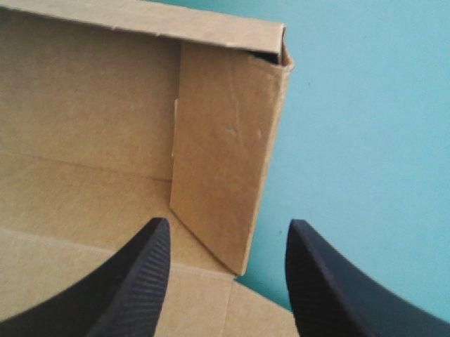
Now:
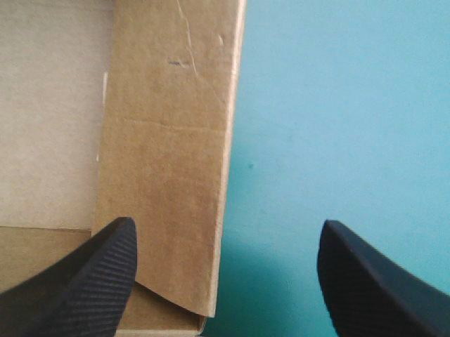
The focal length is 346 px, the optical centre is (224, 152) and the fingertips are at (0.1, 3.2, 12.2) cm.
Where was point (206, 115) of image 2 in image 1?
[246, 173]
